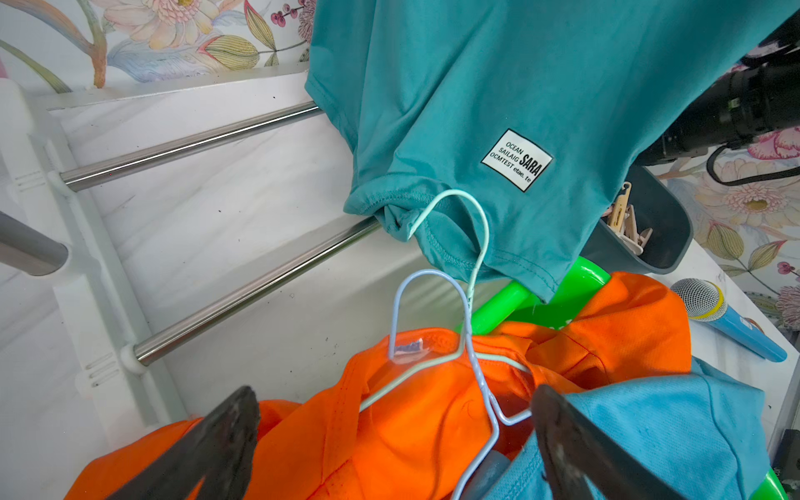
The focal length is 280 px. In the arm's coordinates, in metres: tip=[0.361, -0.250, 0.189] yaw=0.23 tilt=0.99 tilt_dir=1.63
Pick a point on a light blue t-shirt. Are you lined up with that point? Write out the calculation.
Light blue t-shirt: pixel (509, 101)
Where the gripper would land, going straight down: (365, 403)
Error right in the image ≈ 0.093 m
Error up in the image ≈ 0.192 m
Image right, in the arm's axes = (cos(yaw), sin(yaw)) = (cos(0.23), sin(0.23)) = (0.974, 0.228)
Image up, in the arm's axes = (-sin(yaw), cos(yaw)) = (-0.228, 0.974)
Move = error right * image right + error up * image up = 0.093 * (0.974, 0.228) + 0.192 * (-0.228, 0.974) = (0.047, 0.208) m
Goal = tip + move = (0.361, -0.250) + (0.047, 0.208) = (0.408, -0.042) m
Length of the move = sqrt(0.047^2 + 0.208^2) = 0.213 m
Lined up (within 0.02 m)? 0.213 >= 0.02, so no
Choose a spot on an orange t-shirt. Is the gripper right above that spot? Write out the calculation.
Orange t-shirt: pixel (398, 450)
Where the gripper would land, going straight down: (365, 403)
Error right in the image ≈ 0.020 m
Error up in the image ≈ -0.020 m
Image right, in the arm's axes = (cos(yaw), sin(yaw)) = (cos(0.23), sin(0.23)) = (0.974, 0.228)
Image up, in the arm's axes = (-sin(yaw), cos(yaw)) = (-0.228, 0.974)
Move = error right * image right + error up * image up = 0.020 * (0.974, 0.228) + (-0.020) * (-0.228, 0.974) = (0.024, -0.015) m
Goal = tip + move = (0.361, -0.250) + (0.024, -0.015) = (0.385, -0.265) m
Length of the move = sqrt(0.024^2 + (-0.015)^2) = 0.028 m
Lined up (within 0.02 m)? 0.028 >= 0.02, so no
